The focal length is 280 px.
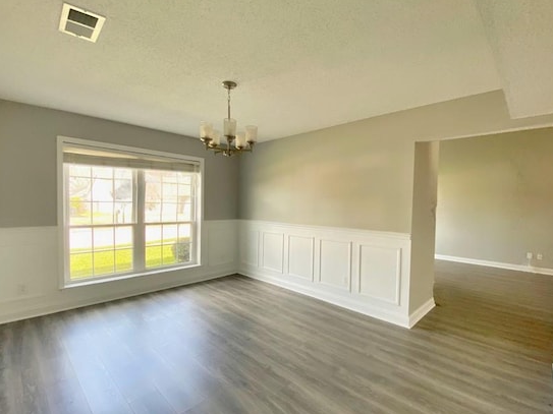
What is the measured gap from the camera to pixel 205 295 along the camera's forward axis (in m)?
4.18

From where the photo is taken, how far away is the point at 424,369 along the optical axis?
7.41 feet

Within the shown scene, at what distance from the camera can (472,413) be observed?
1759 mm

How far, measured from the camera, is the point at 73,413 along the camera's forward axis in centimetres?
186

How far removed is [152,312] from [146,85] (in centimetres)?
263

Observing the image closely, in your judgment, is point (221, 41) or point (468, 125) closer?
point (221, 41)

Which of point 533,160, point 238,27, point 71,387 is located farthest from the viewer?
point 533,160

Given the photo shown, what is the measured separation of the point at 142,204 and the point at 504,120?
15.3 ft

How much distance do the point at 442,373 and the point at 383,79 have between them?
2.57m

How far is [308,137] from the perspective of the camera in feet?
14.0

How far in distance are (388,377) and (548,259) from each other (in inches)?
221

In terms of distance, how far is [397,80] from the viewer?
7.96 ft

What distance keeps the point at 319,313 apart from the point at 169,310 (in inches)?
75.8

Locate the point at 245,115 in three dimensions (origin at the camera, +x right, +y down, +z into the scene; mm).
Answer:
(-370, -1144, 3523)

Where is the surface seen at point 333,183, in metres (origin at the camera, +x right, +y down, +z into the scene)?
(0.82, -0.33, 3.90)

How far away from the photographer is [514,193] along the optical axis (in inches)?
226

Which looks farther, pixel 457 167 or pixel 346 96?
pixel 457 167

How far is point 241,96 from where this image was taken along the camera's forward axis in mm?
2889

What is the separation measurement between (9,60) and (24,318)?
2786 mm

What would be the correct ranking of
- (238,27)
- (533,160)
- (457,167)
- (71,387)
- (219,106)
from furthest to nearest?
(457,167), (533,160), (219,106), (71,387), (238,27)

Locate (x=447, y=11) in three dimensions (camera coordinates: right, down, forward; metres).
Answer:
(0.96, -1.09, 1.52)

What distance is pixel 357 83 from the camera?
8.24 ft

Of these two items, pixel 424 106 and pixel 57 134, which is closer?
pixel 424 106
